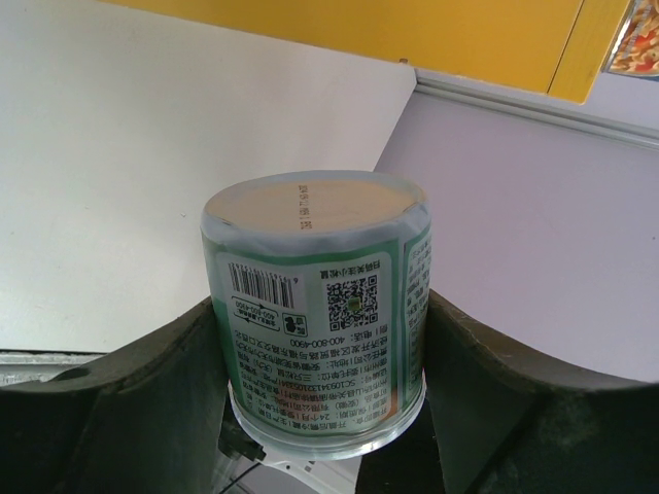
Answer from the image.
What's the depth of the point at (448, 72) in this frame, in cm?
15.5cm

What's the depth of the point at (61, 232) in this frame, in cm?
35.2cm

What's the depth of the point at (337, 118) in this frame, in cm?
69.2cm

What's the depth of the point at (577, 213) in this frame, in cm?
80.4cm

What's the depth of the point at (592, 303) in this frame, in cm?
75.6cm

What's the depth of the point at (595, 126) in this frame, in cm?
82.1cm

